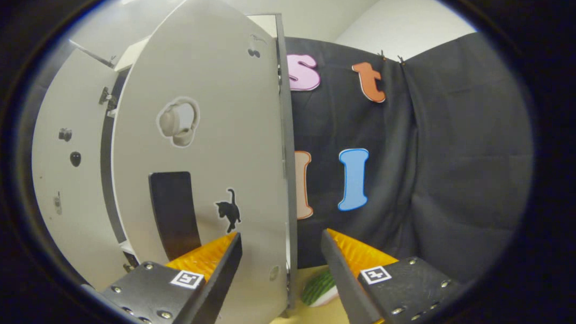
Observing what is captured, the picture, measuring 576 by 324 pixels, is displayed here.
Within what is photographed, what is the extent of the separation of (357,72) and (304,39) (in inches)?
13.72

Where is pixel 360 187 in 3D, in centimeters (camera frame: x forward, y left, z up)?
(73.9, -33.6, -13.3)

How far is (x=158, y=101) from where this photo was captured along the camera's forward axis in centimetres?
10.8

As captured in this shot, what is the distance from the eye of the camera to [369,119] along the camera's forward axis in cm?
74.6

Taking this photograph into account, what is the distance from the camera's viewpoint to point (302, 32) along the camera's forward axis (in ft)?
6.076

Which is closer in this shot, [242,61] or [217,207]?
[217,207]

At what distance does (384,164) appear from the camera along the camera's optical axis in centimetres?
76.4

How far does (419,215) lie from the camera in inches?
28.52

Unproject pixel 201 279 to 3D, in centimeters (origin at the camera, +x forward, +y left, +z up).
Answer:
(6.1, 4.4, -7.0)

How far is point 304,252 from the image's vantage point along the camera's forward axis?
703mm

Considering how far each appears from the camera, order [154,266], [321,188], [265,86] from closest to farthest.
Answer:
[154,266] → [265,86] → [321,188]

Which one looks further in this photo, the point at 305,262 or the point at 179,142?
the point at 305,262

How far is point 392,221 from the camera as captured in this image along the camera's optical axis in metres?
0.788

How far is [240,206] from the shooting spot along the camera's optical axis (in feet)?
0.650

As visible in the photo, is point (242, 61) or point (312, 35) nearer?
point (242, 61)

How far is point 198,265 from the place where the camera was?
0.080 meters

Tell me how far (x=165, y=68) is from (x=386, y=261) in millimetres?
249

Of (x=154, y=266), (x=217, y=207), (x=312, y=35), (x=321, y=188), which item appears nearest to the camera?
(x=154, y=266)

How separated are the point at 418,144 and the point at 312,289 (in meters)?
0.980

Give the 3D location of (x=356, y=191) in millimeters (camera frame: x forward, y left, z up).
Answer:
(737, -319, -152)

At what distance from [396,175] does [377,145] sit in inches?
8.42

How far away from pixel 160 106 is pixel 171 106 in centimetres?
1.1

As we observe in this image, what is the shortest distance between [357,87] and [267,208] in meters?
0.797
